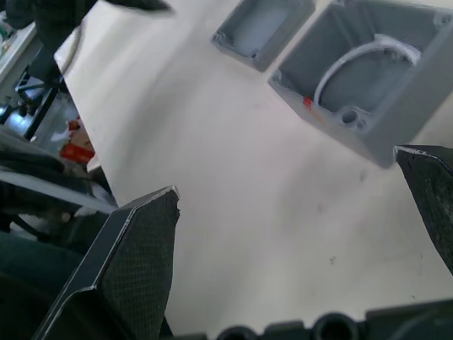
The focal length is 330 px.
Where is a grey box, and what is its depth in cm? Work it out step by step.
Location: (357, 98)
Opposite edges: (319, 15), (435, 109)
Size in pixels = √((435 - 319)² + (109 - 15)²) = 149 px
Actual size ≈ 8.4 cm
Depth = focal length × actual size / size in pixels = 330 × 8.4 / 149 = 18.6 cm
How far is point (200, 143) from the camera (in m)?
0.260
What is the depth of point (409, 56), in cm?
18.2
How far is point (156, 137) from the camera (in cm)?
29.2
